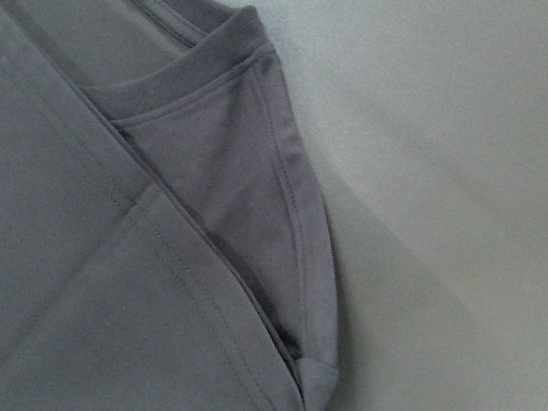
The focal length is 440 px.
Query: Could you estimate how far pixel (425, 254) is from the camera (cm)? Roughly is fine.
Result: 18
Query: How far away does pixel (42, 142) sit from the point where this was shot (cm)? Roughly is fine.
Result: 23
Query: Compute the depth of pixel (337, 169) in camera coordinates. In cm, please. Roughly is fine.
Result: 19
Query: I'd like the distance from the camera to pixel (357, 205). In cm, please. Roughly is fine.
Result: 19
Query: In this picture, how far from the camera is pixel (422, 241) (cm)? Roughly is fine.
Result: 18
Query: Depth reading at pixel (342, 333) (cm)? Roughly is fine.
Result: 19
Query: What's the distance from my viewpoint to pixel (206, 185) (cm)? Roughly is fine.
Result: 21
